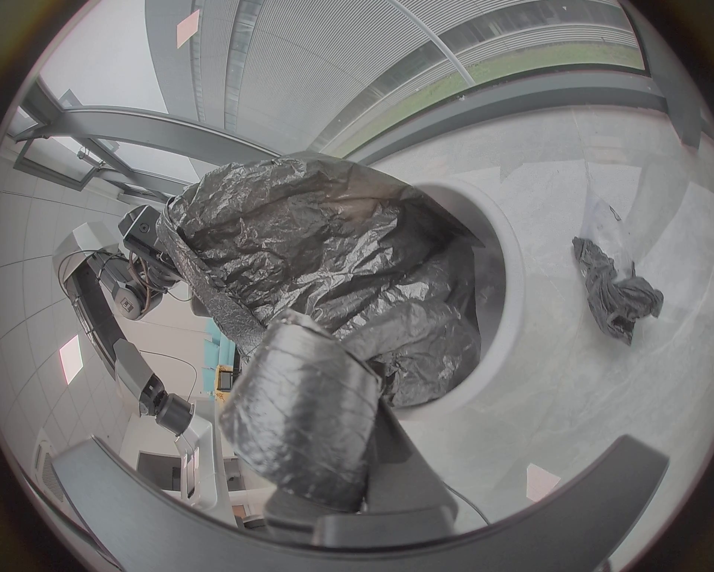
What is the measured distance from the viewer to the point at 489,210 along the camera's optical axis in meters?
0.109

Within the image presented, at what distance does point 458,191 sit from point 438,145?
0.470m

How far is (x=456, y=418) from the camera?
0.292 metres

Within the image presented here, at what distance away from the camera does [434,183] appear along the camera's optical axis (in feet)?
0.492

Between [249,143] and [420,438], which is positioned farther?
[249,143]

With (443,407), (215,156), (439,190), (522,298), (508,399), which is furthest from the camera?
(215,156)

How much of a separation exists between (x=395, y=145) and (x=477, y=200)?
0.603 m

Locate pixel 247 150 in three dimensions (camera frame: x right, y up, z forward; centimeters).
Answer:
(-57.3, 71.6, 80.2)

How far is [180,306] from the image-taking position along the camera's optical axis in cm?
299.9

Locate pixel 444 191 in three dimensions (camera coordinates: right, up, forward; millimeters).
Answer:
(76, 82, 148)

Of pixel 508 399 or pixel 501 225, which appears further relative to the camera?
pixel 508 399

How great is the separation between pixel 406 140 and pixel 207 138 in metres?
0.974

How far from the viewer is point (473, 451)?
24.6 centimetres

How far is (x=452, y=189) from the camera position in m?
0.137

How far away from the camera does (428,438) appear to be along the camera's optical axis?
1.053 feet

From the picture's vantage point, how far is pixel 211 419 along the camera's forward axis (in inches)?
11.72

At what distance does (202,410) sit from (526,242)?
719 millimetres

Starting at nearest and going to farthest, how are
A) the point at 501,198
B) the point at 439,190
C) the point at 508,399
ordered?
1. the point at 439,190
2. the point at 508,399
3. the point at 501,198

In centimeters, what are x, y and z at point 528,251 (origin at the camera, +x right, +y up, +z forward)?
(28.7, 5.8, 25.3)

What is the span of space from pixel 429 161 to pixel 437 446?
2.258ft

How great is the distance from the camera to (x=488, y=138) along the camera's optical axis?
32.0 cm

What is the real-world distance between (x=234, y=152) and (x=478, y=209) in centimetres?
116.3
